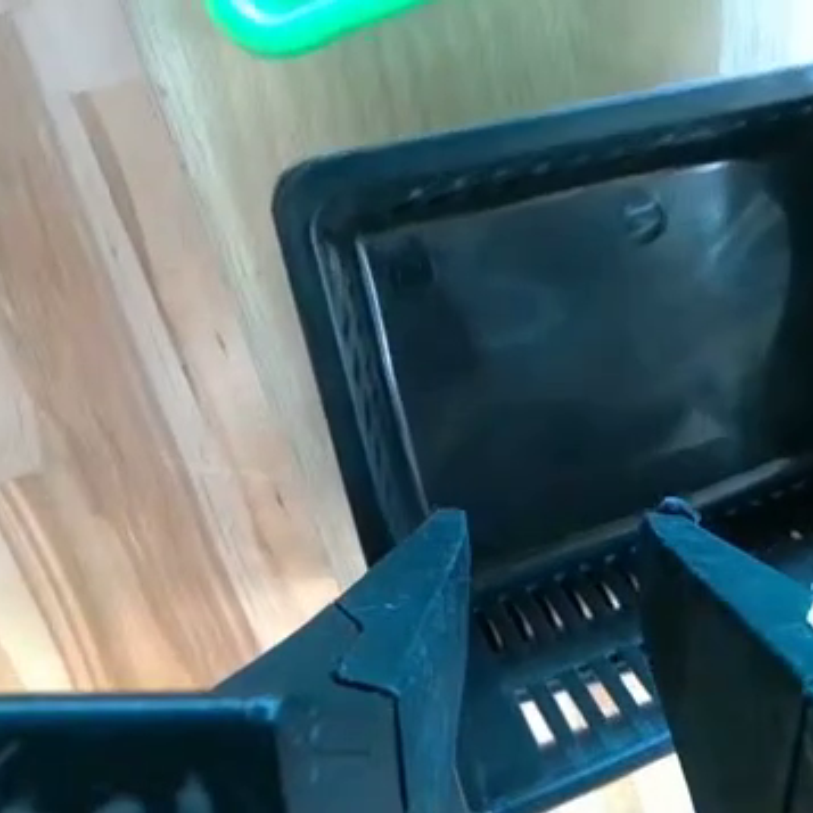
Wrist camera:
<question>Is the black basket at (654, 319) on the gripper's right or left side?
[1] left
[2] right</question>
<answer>2</answer>
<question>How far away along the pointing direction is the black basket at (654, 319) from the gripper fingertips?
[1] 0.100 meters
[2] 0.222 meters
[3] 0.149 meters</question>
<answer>3</answer>
